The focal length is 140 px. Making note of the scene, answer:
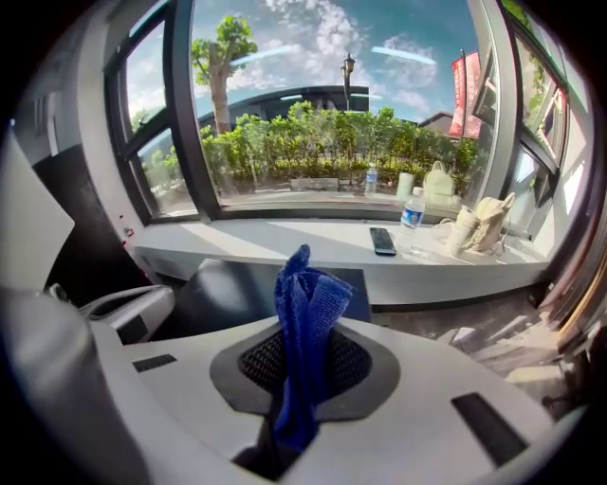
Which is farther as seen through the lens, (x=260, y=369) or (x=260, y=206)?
(x=260, y=206)

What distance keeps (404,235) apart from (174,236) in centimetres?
116.3

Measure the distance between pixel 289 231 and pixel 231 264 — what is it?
32.4 cm

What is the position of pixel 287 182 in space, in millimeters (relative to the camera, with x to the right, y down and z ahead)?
(-107, -323, 704)

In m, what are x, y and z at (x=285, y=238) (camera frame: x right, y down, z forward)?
(-0.097, -0.027, 0.587)

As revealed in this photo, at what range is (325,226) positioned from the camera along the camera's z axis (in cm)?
63.7

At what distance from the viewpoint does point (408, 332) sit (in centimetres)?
57.2

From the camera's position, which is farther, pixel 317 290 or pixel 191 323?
pixel 191 323

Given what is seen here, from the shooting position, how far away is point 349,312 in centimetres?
23.0

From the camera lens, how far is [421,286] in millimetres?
491

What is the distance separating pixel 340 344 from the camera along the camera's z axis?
0.074 meters

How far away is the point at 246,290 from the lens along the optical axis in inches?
10.95

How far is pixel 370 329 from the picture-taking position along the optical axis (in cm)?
7.6

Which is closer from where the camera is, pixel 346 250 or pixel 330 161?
pixel 346 250

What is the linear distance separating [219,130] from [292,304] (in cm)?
88.9

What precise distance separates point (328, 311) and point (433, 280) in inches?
25.01

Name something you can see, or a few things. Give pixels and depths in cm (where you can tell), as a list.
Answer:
- bag [488, 223]
- cloth [305, 303]: 8.1 cm
- water bottle [412, 210]
- phone [382, 241]: 52.0 cm
- white window sill [285, 242]

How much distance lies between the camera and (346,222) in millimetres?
658
